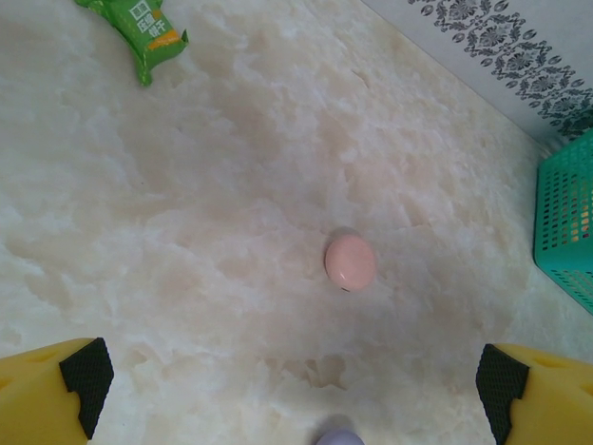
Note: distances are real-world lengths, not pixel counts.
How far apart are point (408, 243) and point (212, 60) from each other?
10.23 inches

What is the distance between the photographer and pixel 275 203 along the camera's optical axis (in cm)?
31.6

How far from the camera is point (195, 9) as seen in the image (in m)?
0.321

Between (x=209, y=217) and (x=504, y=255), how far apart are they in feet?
1.305

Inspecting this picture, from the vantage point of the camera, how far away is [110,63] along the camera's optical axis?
0.269 meters

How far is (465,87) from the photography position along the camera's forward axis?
54.2 cm

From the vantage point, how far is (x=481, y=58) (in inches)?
19.85

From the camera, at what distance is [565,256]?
480 millimetres

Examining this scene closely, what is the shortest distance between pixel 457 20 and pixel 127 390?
520 mm

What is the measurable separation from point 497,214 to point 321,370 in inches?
13.69

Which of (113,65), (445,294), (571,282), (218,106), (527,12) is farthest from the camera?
(571,282)

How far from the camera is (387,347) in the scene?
13.56 inches

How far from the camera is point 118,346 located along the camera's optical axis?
228 mm

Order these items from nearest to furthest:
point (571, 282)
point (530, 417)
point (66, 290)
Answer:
point (530, 417), point (66, 290), point (571, 282)

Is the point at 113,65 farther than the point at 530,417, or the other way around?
the point at 113,65

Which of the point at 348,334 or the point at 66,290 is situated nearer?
the point at 66,290

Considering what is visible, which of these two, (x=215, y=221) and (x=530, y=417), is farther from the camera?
(x=215, y=221)

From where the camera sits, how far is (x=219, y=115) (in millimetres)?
308

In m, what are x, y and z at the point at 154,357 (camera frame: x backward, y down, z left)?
(-0.238, 0.087, 0.091)

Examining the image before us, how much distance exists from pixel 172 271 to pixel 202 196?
0.202 ft

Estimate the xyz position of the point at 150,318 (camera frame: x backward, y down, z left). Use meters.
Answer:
(-0.242, 0.063, 0.096)

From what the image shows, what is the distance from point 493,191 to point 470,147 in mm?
68

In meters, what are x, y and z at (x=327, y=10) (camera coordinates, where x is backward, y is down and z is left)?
(-0.417, -0.237, -0.035)
